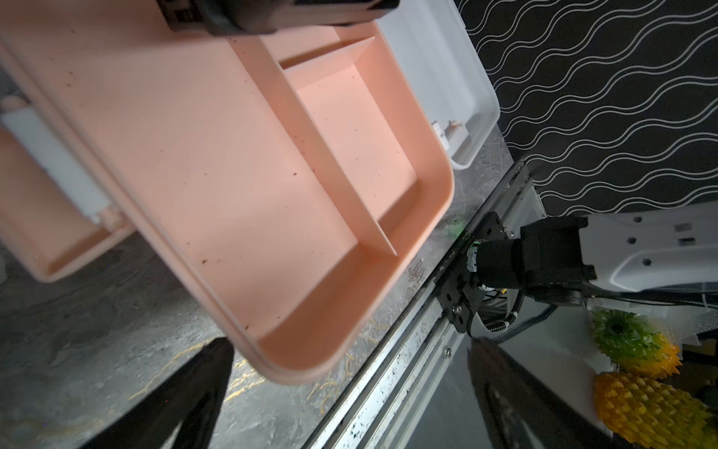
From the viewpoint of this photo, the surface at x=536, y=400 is 2.5in away.
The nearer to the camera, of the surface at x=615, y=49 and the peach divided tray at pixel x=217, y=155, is the peach divided tray at pixel x=217, y=155.
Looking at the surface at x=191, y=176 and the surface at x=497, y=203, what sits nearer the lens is the surface at x=191, y=176.
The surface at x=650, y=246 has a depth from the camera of 9.2in.
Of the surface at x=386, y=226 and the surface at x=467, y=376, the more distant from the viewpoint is the surface at x=467, y=376.
